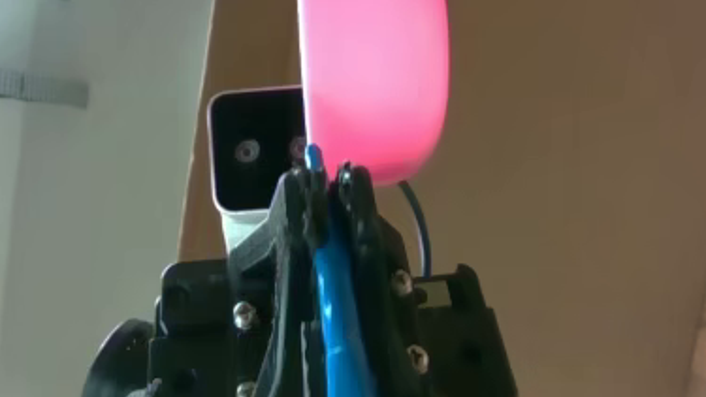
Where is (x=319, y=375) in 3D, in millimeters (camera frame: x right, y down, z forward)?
(-5, 27, 94)

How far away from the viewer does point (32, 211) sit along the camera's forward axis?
2314 millimetres

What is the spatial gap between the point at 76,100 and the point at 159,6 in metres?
0.484

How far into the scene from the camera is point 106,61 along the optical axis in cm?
224.2

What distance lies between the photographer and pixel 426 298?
19.2cm

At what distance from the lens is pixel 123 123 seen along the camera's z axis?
224.9 cm

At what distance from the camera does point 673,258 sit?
2.683 ft

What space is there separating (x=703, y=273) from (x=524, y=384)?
264 millimetres

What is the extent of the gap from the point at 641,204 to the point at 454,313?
28.26 inches

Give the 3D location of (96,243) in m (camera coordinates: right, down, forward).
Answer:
(-0.997, 0.176, 2.288)

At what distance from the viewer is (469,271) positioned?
19.7cm

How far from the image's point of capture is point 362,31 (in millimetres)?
136

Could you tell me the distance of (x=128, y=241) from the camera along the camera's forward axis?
2273 millimetres

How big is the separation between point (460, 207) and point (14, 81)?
1.892 metres

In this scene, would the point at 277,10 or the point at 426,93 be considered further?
the point at 277,10

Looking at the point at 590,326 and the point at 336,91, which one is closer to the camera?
the point at 336,91

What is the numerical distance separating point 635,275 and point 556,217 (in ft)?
0.400

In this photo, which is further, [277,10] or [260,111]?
[277,10]

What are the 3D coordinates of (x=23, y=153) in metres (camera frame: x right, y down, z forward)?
(-1.310, -0.180, 2.303)

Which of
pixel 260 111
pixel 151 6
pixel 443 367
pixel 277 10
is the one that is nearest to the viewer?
pixel 443 367

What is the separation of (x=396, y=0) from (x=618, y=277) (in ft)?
2.559

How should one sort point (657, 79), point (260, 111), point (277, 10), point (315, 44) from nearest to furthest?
point (315, 44), point (260, 111), point (657, 79), point (277, 10)

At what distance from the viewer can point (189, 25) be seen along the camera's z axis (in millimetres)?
2197
